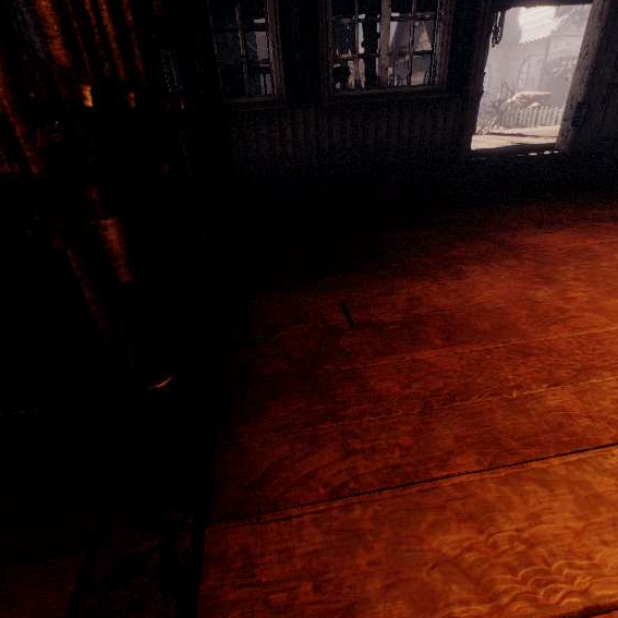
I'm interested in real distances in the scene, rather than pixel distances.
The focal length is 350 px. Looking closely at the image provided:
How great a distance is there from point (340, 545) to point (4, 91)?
89 cm

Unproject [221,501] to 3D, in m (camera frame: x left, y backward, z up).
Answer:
(0.21, -0.84, -0.46)

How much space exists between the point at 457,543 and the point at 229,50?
18782 mm

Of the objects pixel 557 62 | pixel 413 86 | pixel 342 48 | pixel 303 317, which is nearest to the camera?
pixel 303 317

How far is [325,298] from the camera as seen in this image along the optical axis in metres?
1.68

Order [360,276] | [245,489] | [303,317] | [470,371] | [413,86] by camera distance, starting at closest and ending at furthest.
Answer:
[245,489], [470,371], [303,317], [360,276], [413,86]

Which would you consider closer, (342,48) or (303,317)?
(303,317)

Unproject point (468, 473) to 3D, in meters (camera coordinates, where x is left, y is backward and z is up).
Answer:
(-0.39, -0.86, -0.40)

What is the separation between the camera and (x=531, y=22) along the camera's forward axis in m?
25.5

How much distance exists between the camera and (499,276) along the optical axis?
1.76 metres

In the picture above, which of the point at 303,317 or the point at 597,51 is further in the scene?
the point at 597,51

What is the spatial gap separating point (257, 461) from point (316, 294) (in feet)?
3.06

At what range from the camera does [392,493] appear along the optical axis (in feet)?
2.64

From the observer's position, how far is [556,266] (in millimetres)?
1822

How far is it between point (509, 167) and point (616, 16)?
2.12m

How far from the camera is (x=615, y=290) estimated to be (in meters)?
1.57

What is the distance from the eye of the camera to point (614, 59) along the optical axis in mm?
4267

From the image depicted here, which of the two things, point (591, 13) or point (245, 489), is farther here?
point (591, 13)

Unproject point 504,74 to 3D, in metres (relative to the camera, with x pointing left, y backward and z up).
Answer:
(-16.02, -28.39, 19.25)

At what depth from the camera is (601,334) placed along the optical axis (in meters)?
1.31

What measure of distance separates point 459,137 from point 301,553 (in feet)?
17.3

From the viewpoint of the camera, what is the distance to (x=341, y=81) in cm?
456

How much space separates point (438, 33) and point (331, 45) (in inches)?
50.8
